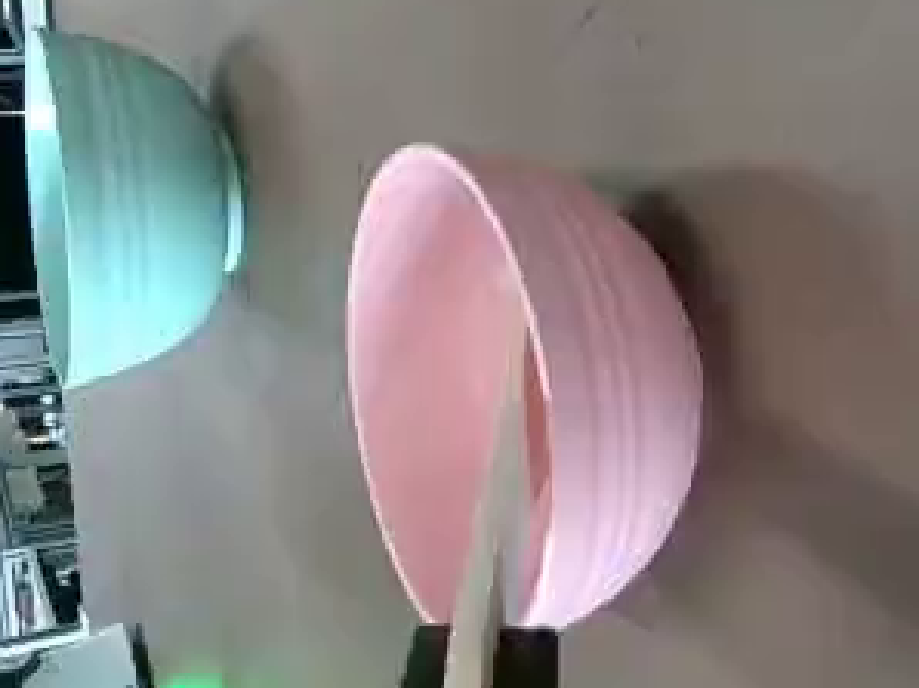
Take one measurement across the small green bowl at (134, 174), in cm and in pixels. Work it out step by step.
Actual size ≈ 16.1 cm
Opposite edges: (120, 52), (152, 356)
Apparent size = sqrt((152 - 120)^2 + (356 - 52)^2) = 306 px
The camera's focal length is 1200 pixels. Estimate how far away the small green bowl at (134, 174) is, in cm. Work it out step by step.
Depth = focal length * actual size / apparent size = 1200 * 16.1 / 306 = 63.1 cm
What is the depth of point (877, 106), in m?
0.22
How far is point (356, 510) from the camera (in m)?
0.53
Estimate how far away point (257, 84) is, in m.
0.62
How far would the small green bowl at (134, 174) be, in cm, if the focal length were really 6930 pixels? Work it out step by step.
Depth = focal length * actual size / apparent size = 6930 * 16.1 / 306 = 364.6 cm
